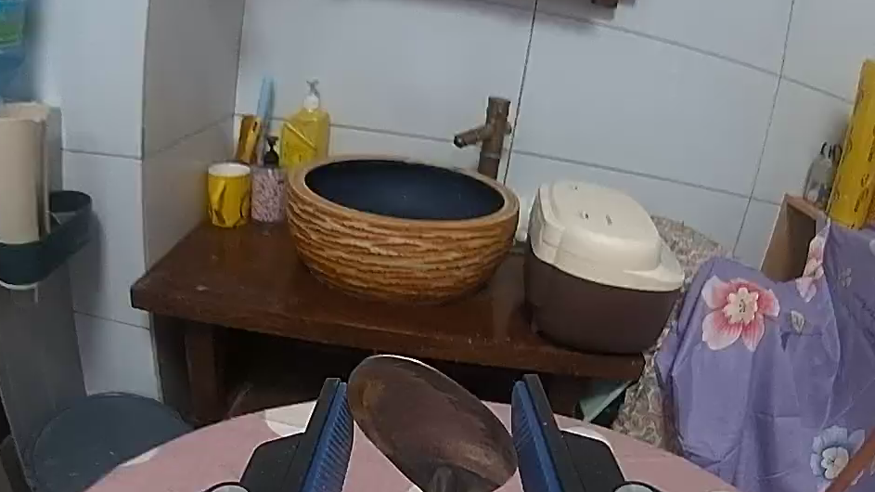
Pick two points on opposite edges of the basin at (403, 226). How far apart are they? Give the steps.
Physical span ≈ 34.9 cm
Edges: (288, 225), (513, 235)
Span in pixels = √((513 − 288)² + (235 − 225)²) = 225 px
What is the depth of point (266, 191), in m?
1.063
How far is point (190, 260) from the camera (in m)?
0.902
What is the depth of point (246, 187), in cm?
104.9
